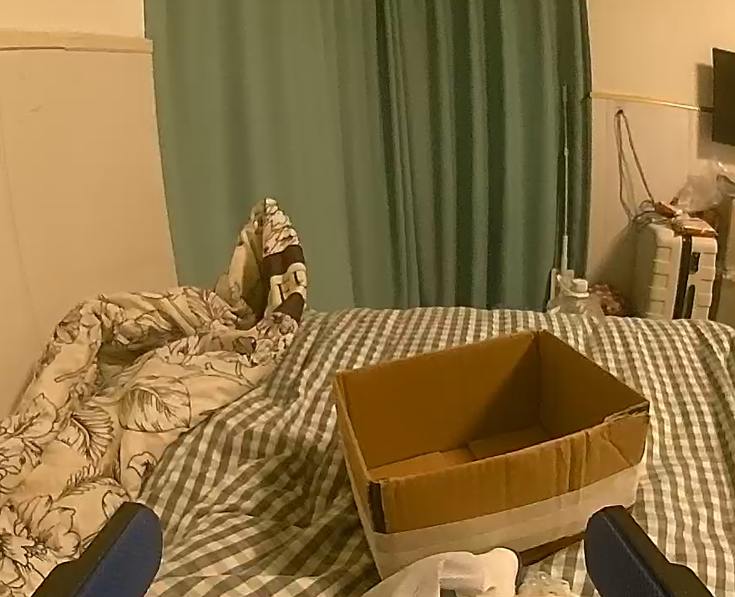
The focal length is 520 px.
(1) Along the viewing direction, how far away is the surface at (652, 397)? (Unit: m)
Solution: 0.54 m or so.
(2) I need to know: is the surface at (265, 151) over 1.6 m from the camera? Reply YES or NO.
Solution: NO
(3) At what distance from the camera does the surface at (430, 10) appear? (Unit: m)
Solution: About 2.15 m.
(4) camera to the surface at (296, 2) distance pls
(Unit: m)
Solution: Maybe 1.34 m.
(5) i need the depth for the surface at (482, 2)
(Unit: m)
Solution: About 2.08 m.
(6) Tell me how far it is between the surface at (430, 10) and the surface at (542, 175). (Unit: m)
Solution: Around 0.95 m.
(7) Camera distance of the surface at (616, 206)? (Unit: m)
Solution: Maybe 2.14 m.
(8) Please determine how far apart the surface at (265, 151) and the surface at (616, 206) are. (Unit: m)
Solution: I'd say 1.65 m.
